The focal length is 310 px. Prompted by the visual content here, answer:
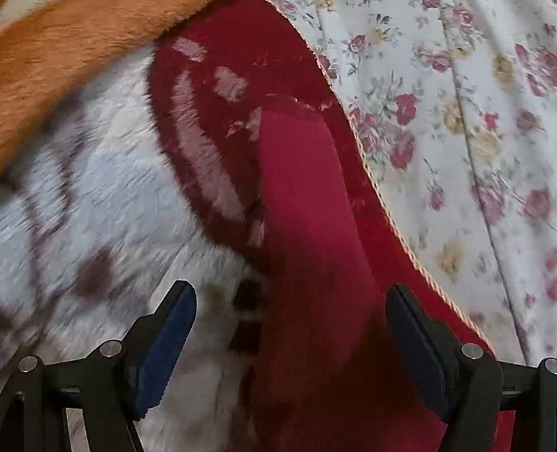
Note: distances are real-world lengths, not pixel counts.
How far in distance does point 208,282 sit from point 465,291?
0.638ft

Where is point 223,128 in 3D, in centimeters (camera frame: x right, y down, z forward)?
(-2.6, -4.5, 13.9)

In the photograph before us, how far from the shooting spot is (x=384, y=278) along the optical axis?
20.0 cm

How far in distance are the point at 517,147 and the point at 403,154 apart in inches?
3.69

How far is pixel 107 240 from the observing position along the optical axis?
0.348ft

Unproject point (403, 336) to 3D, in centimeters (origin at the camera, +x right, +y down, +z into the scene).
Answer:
(4.2, 3.8, 9.5)

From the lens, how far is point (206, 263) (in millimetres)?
144

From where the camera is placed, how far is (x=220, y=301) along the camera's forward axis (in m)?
0.15

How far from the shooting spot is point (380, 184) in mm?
231

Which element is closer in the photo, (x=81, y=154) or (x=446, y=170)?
(x=81, y=154)

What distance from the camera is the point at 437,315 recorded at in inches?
8.06

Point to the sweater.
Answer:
(309, 194)

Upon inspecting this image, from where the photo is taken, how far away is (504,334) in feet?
0.66

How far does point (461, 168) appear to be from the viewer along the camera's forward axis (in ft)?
0.65

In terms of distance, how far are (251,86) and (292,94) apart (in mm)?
29

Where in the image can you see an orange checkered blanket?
(15, 7)

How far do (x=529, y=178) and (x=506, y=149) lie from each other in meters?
0.03

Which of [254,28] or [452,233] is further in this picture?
[452,233]

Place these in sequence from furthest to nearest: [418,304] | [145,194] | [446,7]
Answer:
[446,7], [145,194], [418,304]
